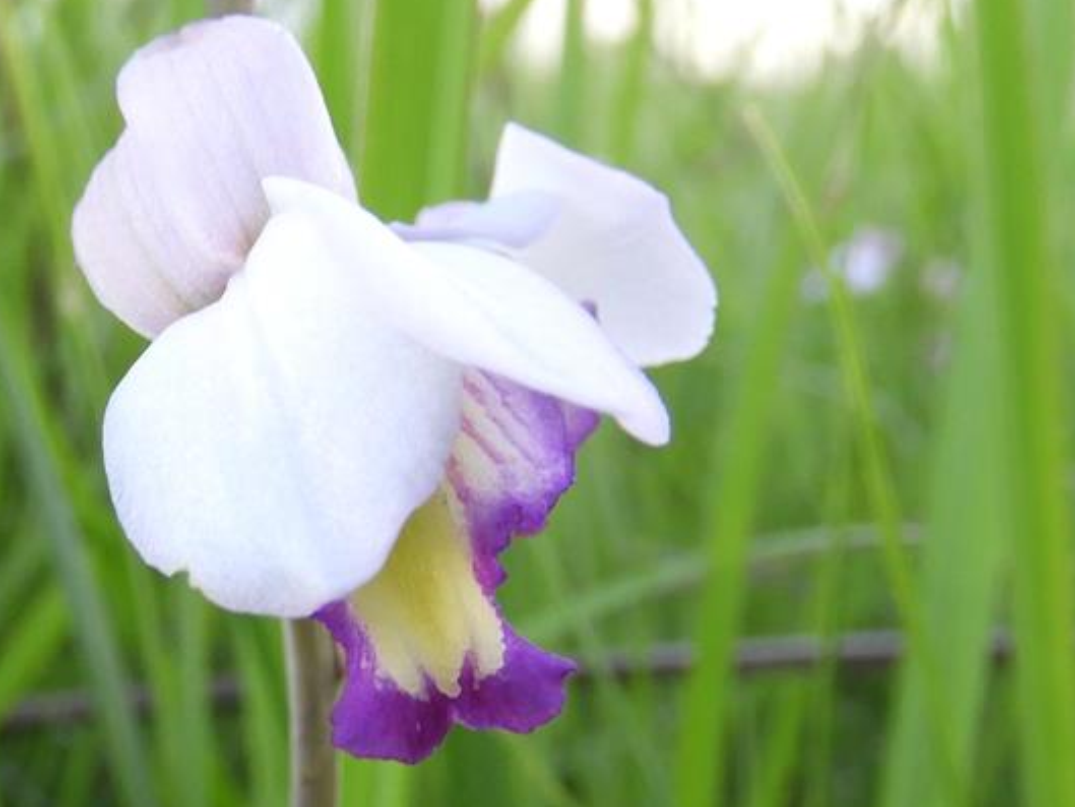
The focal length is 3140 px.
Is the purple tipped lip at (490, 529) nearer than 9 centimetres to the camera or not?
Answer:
No.
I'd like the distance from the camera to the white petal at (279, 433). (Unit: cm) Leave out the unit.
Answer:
15
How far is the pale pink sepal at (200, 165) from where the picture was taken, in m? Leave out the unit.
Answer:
0.16
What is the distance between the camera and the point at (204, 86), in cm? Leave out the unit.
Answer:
16
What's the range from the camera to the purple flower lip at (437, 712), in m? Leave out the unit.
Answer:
0.16
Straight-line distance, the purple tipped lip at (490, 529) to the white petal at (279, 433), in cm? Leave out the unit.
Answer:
2
